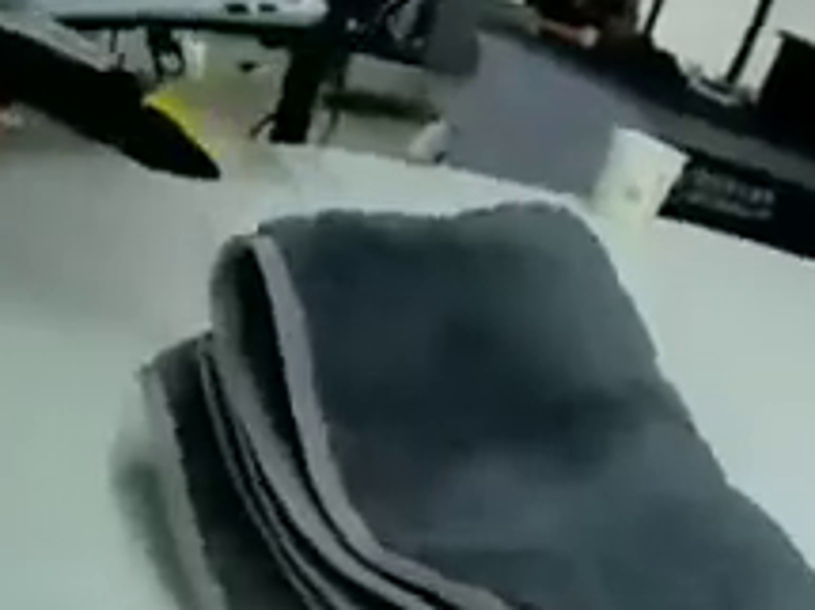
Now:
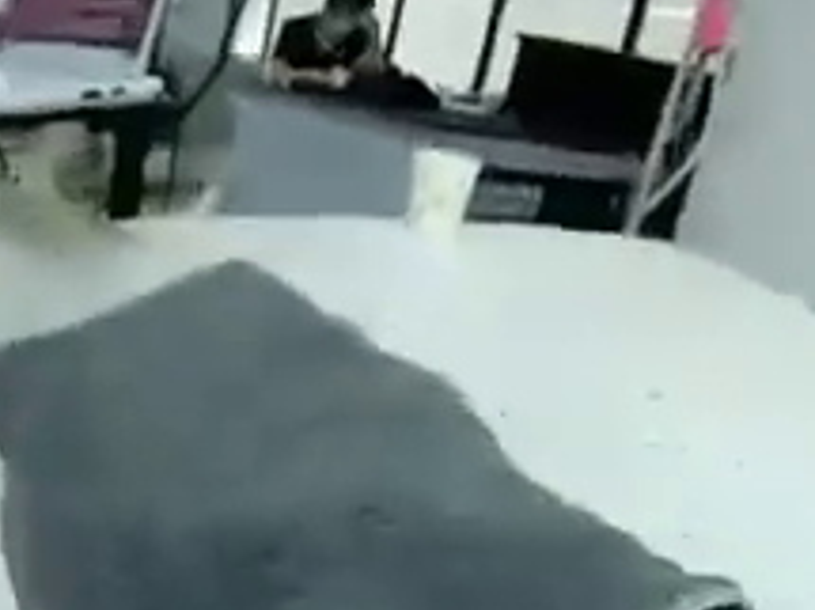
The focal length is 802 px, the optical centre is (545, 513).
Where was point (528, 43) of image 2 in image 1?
[791, 44]
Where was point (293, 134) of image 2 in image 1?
[534, 84]
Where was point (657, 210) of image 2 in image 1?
out of view
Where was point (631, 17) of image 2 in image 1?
out of view
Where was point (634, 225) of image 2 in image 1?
out of view
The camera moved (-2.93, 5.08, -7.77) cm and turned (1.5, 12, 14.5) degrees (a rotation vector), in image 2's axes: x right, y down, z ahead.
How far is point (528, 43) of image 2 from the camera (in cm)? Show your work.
Same point in image 1: (791, 44)
Lens distortion: too large to triangulate
Estimated depth ≈ 341.0 cm
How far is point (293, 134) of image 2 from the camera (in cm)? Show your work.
Same point in image 1: (534, 84)
Lens distortion: too large to triangulate
Estimated depth ≈ 222.0 cm
